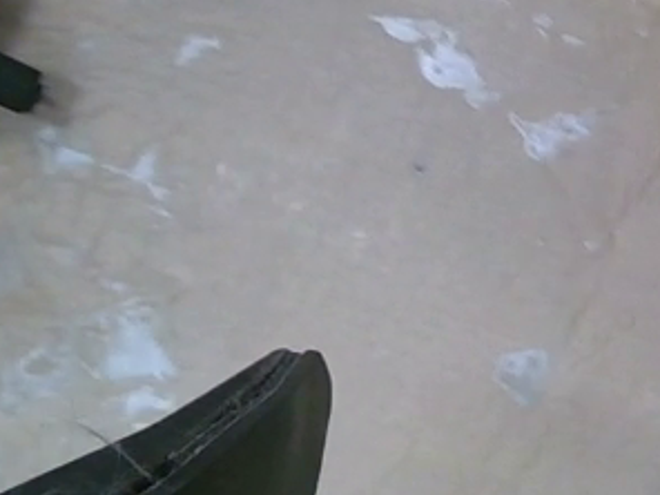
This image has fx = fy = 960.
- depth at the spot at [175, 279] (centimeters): 29.3
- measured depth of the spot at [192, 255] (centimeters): 29.2
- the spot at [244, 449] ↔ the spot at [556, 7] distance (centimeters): 19.8
